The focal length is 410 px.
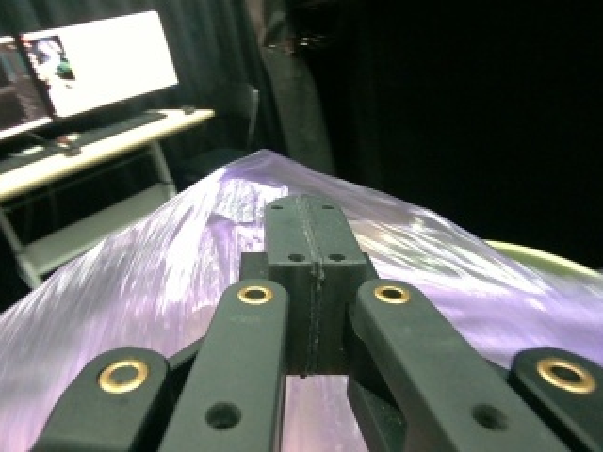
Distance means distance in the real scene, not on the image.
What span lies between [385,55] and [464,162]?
0.40 metres

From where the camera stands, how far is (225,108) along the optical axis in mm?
2149

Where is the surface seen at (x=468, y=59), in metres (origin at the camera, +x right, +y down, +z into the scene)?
(0.419, -0.423, 1.069)

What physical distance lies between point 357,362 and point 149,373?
41mm

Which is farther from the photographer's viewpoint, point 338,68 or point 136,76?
point 136,76

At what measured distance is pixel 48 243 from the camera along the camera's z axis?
1.71 metres

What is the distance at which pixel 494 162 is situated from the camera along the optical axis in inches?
44.85

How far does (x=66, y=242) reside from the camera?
176.2cm

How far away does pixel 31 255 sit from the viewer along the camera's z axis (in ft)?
5.44

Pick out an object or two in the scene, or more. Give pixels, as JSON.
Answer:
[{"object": "purple film", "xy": [151, 283]}]

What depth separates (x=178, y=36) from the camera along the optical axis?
6.896 ft

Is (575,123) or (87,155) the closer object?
(575,123)

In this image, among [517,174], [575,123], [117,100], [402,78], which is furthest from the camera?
[117,100]

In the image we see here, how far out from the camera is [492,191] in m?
1.18

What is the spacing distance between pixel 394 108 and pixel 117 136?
1.07m

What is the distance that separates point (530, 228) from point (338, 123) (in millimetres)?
749

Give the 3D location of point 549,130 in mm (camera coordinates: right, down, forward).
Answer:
(576, -223, 1001)

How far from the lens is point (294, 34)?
138.2 centimetres
